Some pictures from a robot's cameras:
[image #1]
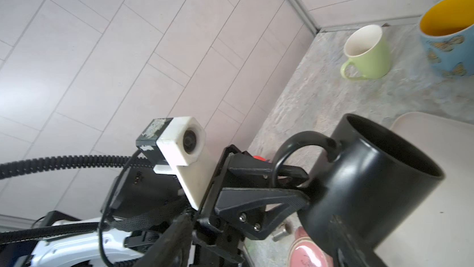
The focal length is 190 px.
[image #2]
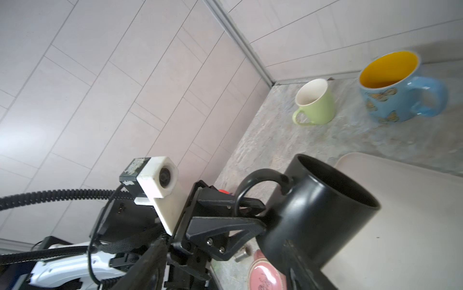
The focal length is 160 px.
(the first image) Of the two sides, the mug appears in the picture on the right.
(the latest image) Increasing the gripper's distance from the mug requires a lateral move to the left.
